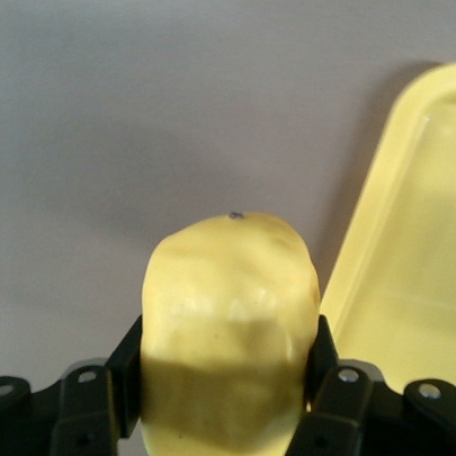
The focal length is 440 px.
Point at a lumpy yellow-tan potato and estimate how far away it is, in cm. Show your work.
Position in the image: (231, 297)
Opposite edges: (143, 334), (314, 334)
Apparent size = 314 - 143 = 171 px
Physical size ≈ 5.4 cm
Depth = focal length · physical size / apparent size = 440 · 5.4 / 171 = 13.9 cm
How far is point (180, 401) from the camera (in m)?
0.131
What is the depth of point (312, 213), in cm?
29.5
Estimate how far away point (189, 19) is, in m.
0.272
